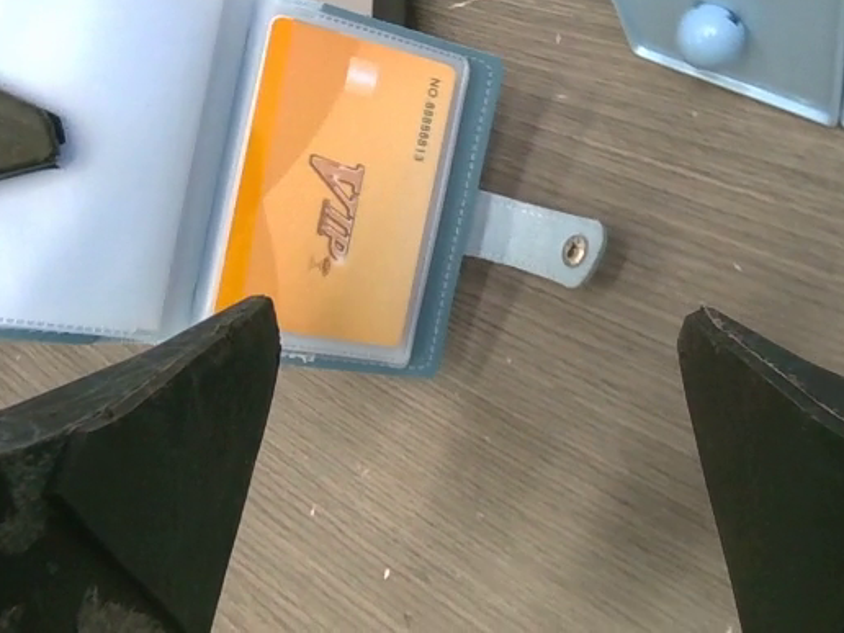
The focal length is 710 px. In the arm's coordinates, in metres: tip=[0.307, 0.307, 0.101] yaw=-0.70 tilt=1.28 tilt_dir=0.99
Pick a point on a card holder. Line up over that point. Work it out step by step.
Card holder: at (85, 255)
Going straight down, the gripper lands at: (579, 389)
Error right in the image ≈ -0.095 m
Error up in the image ≈ 0.020 m
Image right, in the arm's axes = (cos(yaw), sin(yaw)) = (cos(-0.70), sin(-0.70)) = (0.765, -0.644)
Image up, in the arm's axes = (-sin(yaw), cos(yaw)) = (0.644, 0.765)
Move = error right * image right + error up * image up = -0.095 * (0.765, -0.644) + 0.020 * (0.644, 0.765) = (-0.060, 0.076) m
Goal = tip + move = (0.307, 0.307) + (-0.060, 0.076) = (0.247, 0.383) m
Length of the move = sqrt((-0.060)^2 + 0.076^2) = 0.097 m
Already lined up (within 0.02 m)? 0.097 >= 0.02, so no
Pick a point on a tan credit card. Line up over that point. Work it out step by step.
Tan credit card: at (341, 187)
Going straight down, the gripper lands at: (579, 389)
Error right in the image ≈ -0.049 m
Error up in the image ≈ 0.049 m
Image right, in the arm's axes = (cos(yaw), sin(yaw)) = (cos(-0.70), sin(-0.70)) = (0.765, -0.644)
Image up, in the arm's axes = (-sin(yaw), cos(yaw)) = (0.644, 0.765)
Move = error right * image right + error up * image up = -0.049 * (0.765, -0.644) + 0.049 * (0.644, 0.765) = (-0.006, 0.069) m
Goal = tip + move = (0.307, 0.307) + (-0.006, 0.069) = (0.301, 0.376) m
Length of the move = sqrt((-0.006)^2 + 0.069^2) = 0.069 m
Already lined up (within 0.02 m)? 0.069 >= 0.02, so no
